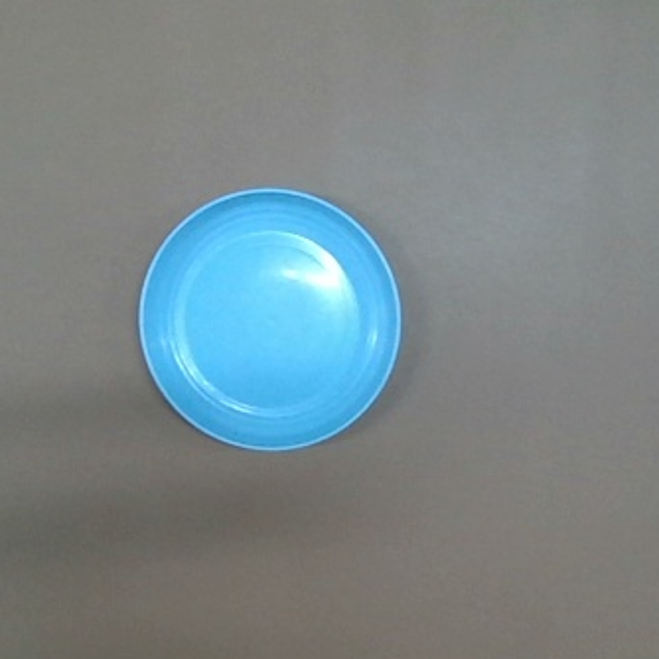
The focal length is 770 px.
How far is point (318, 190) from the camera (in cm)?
58.5
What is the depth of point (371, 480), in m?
0.618
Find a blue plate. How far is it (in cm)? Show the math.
Location: (269, 298)
Opposite edges: (141, 319), (399, 319)
Apparent size = 399 − 141 = 258 px
Real size ≈ 19.5 cm
Depth = focal length × real size ÷ apparent size = 770 × 19.5 ÷ 258 = 58.2 cm
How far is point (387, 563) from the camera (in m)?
0.628
